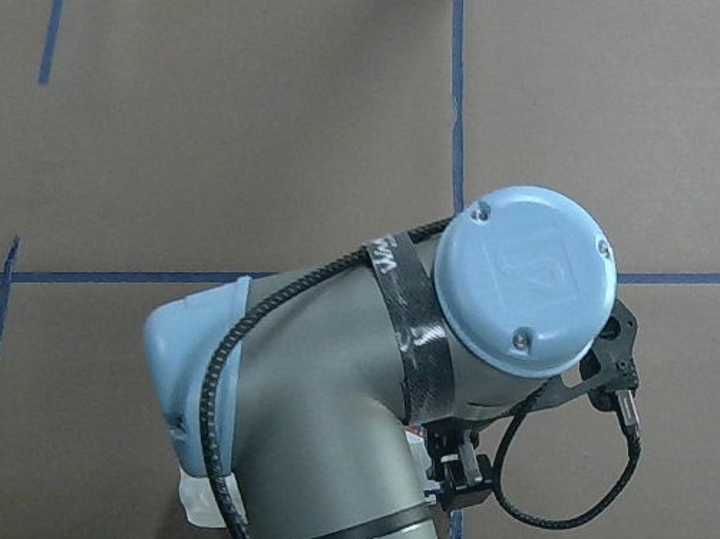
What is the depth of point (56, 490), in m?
0.824
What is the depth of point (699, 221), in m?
0.923
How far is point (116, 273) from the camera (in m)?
0.895
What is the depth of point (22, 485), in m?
0.825
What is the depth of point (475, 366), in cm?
42.3
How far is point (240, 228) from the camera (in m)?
0.917
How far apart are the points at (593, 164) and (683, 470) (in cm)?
30.6
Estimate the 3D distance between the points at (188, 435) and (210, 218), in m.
0.570
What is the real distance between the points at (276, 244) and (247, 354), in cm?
53.4
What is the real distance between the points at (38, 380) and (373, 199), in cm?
33.4
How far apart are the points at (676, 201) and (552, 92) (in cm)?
16.5
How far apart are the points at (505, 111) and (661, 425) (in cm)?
34.6
